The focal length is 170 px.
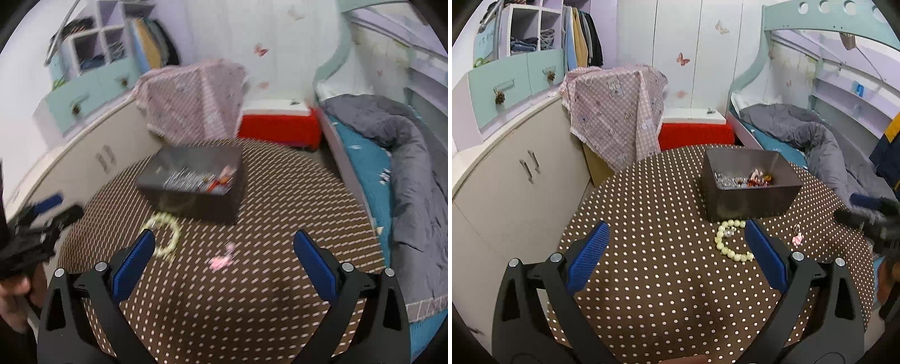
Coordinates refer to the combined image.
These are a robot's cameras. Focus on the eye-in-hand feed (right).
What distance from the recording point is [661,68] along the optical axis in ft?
4.50

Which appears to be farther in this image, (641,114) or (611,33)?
(611,33)

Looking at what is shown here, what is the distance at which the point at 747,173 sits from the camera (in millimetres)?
303

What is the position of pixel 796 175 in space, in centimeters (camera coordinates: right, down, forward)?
(18.4, 0.4, 22.0)

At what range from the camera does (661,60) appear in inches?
51.83

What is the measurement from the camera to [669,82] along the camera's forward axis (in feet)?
4.78

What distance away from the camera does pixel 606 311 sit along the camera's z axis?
0.415 ft

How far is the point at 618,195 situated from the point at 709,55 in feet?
5.19

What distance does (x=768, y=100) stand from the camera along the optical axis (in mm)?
1575

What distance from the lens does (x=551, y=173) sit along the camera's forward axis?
69.7 centimetres

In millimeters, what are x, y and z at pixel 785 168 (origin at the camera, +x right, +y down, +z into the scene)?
(183, -9, 251)

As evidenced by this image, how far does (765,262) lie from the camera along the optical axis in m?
0.08

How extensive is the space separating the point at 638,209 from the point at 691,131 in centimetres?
125.5

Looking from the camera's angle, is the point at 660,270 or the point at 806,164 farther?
the point at 806,164

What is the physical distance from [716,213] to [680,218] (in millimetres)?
51

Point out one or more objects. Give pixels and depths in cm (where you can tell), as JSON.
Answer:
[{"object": "small pink charm", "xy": [798, 238], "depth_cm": 19.8}, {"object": "dark grey box", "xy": [752, 196], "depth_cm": 20.5}, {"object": "pink checked cloth", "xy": [617, 112], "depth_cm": 88.1}, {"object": "grey quilt", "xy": [816, 140], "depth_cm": 83.4}, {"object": "cream bead bracelet", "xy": [729, 241]}, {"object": "red box", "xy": [696, 133], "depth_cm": 143.1}]

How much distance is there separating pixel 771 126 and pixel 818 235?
116.2 cm

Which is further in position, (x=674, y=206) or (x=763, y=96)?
(x=763, y=96)
